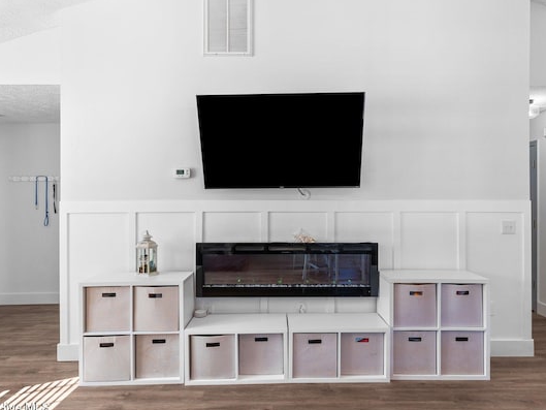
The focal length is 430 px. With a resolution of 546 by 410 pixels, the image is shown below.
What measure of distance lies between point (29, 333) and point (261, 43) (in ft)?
11.5

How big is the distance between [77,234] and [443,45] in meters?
3.39

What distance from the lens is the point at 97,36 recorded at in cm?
357

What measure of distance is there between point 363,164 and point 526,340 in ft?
6.49

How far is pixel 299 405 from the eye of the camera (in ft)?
8.87

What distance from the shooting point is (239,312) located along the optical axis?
352cm

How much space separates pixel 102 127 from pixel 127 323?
5.24 feet

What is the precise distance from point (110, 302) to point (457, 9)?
11.7ft

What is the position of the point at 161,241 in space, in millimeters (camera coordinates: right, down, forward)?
(-914, 297, 3554)

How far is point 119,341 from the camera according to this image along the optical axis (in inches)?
121

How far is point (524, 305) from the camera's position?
3504mm

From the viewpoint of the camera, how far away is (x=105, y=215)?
140 inches

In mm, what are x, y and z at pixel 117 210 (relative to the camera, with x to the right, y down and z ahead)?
(-1275, 43, 3554)

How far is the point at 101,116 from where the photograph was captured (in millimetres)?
3562

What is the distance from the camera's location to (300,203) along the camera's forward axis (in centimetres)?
352

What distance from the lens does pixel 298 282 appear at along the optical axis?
3453 millimetres

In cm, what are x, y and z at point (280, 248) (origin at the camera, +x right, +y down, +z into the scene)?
(6, 35, 342)

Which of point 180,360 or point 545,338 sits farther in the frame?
point 545,338

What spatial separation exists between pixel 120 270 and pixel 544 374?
337 centimetres
